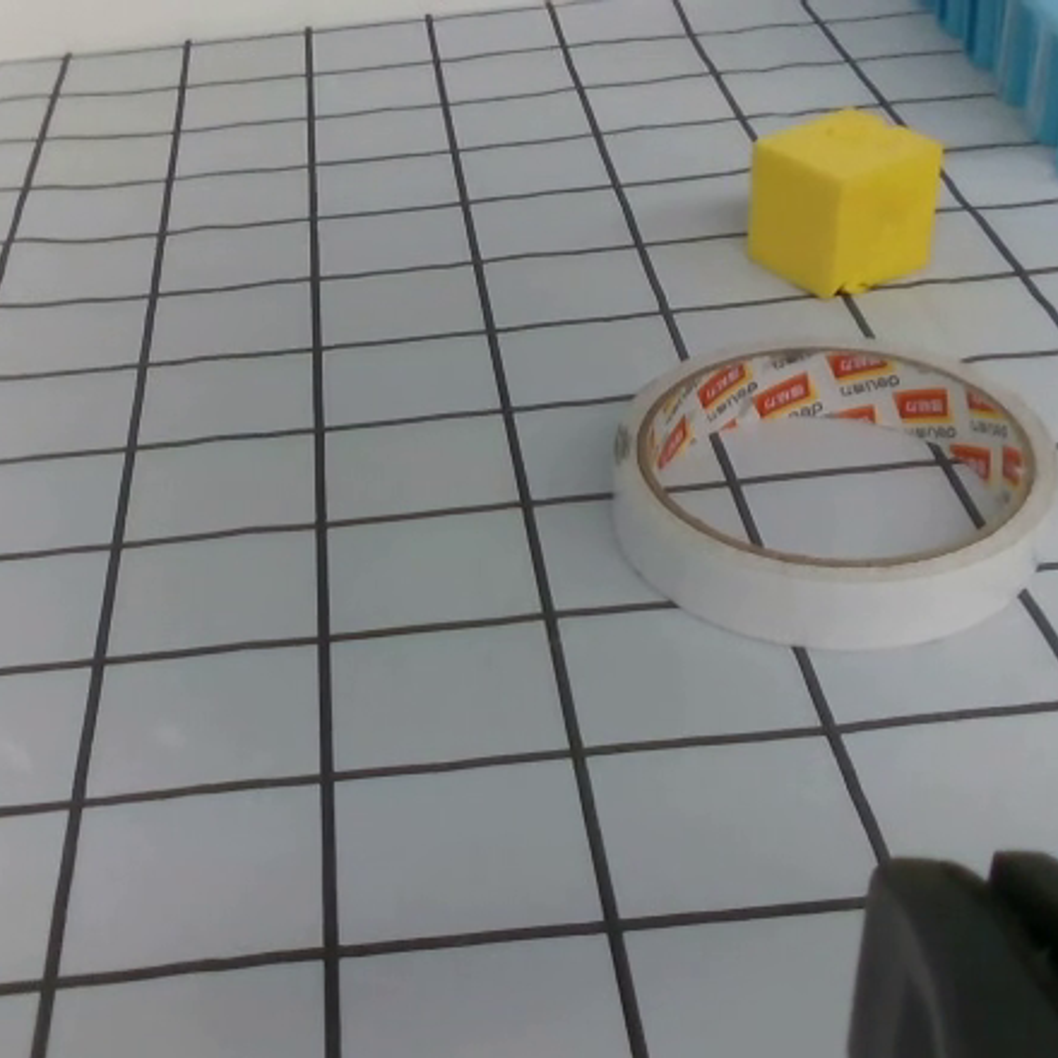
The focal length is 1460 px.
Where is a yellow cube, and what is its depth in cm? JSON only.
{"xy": [840, 217], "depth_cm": 39.2}
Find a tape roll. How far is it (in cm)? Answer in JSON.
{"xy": [773, 595], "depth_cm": 29.9}
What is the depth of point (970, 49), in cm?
53.8
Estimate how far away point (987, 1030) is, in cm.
8.6
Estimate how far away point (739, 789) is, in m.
0.275
